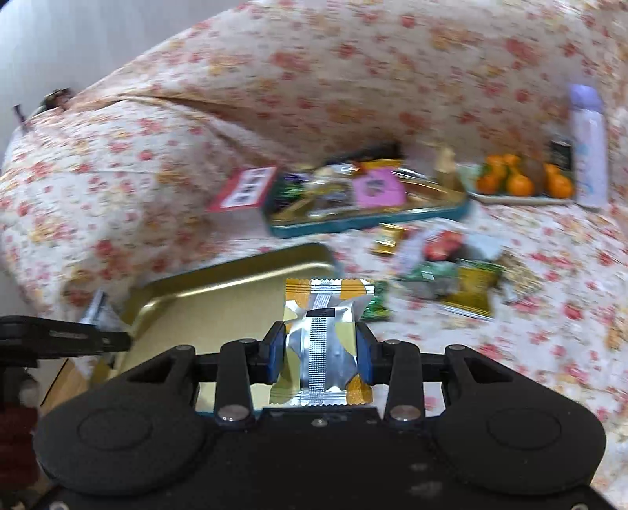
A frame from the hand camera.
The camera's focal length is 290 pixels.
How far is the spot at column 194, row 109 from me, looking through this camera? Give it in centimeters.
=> 48.2 centimeters from the camera.
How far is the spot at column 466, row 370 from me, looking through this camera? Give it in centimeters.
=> 7.1 centimeters from the camera.
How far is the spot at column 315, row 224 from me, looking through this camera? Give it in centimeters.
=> 41.0 centimeters from the camera.
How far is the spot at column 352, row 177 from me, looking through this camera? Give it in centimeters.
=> 44.7 centimeters from the camera.
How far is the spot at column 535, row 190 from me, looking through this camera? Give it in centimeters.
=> 35.3 centimeters from the camera.
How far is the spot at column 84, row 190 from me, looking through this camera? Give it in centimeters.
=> 32.1 centimeters from the camera.
